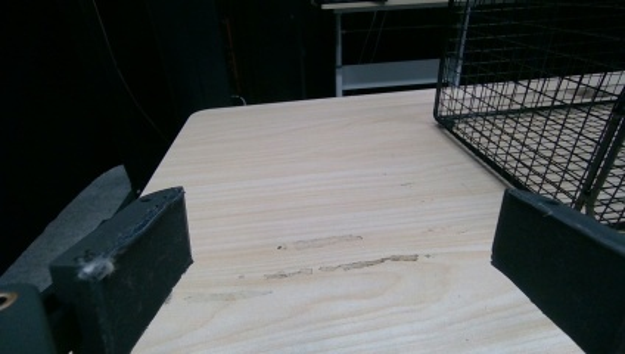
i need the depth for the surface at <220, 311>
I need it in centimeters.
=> 17.5 centimeters
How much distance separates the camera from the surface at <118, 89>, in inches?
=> 48.2 inches
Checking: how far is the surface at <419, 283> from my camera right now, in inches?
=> 7.2 inches
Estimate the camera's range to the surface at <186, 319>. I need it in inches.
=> 6.8 inches
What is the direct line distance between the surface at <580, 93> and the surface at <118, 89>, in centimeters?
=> 138.3 centimeters
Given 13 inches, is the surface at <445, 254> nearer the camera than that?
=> Yes
